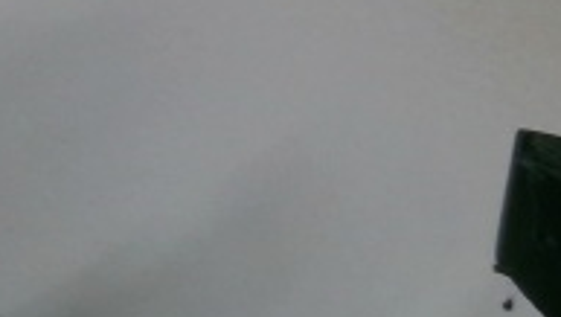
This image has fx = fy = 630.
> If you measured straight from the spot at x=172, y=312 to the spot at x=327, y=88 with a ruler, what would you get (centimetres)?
Just about 8.2 centimetres.
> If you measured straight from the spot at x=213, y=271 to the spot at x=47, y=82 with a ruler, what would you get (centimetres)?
Just about 6.7 centimetres.
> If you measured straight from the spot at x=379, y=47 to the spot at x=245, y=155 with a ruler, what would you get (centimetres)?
Just about 6.4 centimetres.
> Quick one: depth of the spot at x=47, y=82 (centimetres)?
Close to 16.1 centimetres.
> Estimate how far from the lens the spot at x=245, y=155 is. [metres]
Somewhere near 0.166 metres.
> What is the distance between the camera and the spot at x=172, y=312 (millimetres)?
It's 137 millimetres away.
